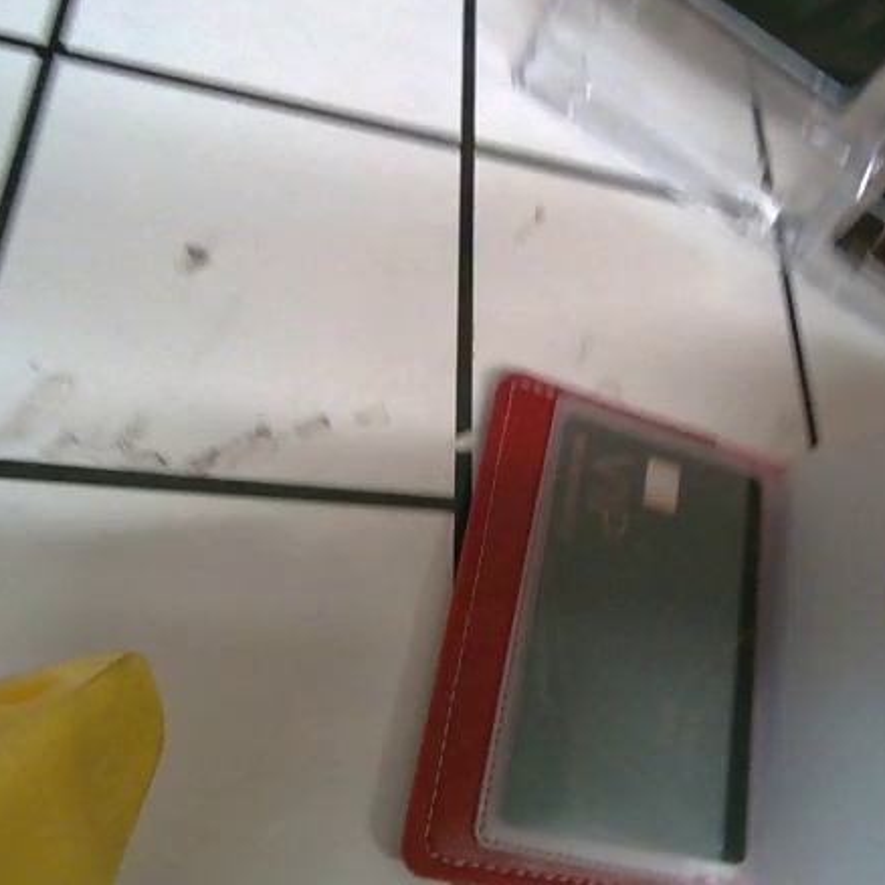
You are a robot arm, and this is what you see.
Operator: Tell me how long the thin credit card at (627, 708) is, end to end. Don't use digits.
Robot: four inches
Operator: camera to the thin credit card at (627, 708) distance pls
Don't use digits.
Robot: six inches
